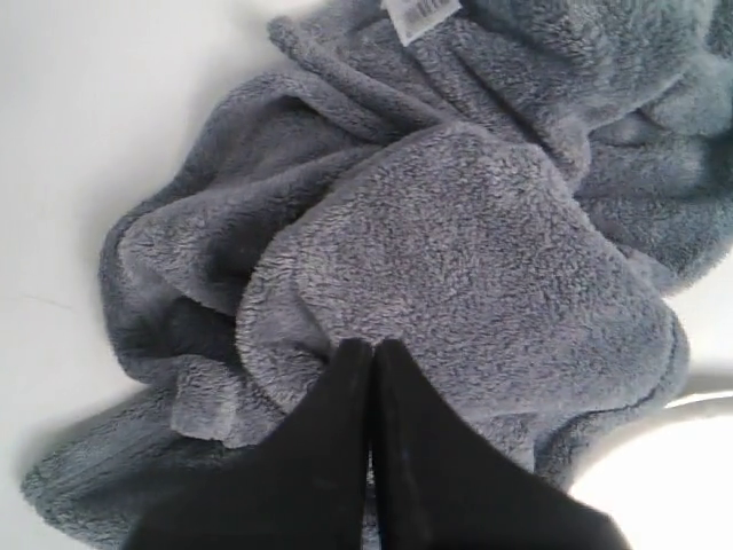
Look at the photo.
Q: What's the distance between the gripper's fingertips and the towel near [458, 253]? No need to be exact.
A: about 97 mm
